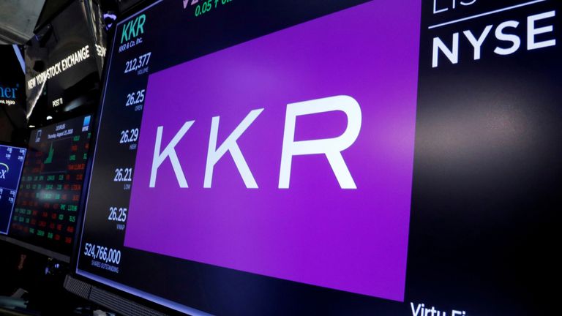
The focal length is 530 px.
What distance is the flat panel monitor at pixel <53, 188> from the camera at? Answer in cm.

About 141.9 centimetres from the camera.

